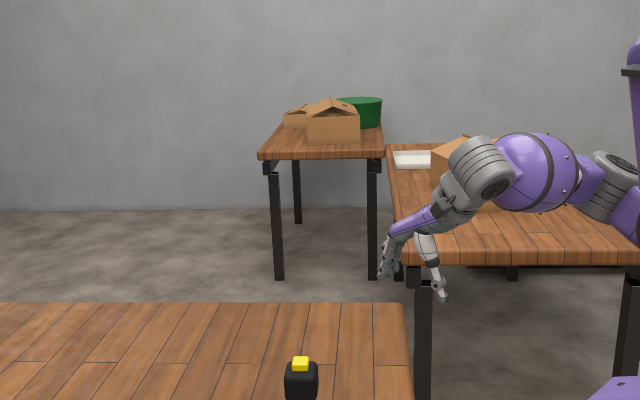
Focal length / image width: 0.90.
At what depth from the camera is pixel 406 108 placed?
15.746ft

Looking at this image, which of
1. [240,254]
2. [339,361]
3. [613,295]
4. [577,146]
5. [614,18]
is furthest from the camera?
[577,146]

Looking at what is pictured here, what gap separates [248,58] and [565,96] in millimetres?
2587

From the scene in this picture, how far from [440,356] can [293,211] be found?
2.48 m

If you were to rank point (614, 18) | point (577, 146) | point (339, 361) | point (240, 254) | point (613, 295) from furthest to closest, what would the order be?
1. point (577, 146)
2. point (614, 18)
3. point (240, 254)
4. point (613, 295)
5. point (339, 361)

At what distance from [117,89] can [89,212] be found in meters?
1.15

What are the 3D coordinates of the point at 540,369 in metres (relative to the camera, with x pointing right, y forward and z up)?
(1.007, 2.653, -0.774)

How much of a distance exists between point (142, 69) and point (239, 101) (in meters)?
0.85

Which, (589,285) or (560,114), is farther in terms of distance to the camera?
(560,114)

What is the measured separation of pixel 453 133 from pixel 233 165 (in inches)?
74.52

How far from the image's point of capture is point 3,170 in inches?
205.96

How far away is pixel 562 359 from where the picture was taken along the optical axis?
2724 mm

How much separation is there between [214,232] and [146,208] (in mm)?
983

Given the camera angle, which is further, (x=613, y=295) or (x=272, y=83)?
(x=272, y=83)

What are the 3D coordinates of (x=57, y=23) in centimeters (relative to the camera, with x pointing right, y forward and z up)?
(-217.4, 481.2, 146.2)

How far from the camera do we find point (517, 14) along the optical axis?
4.52 m

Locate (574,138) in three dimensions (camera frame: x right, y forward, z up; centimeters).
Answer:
(208.8, 476.7, 50.5)

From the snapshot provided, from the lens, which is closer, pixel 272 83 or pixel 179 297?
pixel 179 297

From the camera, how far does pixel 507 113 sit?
4.75 meters

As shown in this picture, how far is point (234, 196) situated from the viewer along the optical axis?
5137 millimetres

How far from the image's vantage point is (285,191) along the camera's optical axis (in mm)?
5088

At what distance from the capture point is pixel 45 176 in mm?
5218

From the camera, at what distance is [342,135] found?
11.422 feet
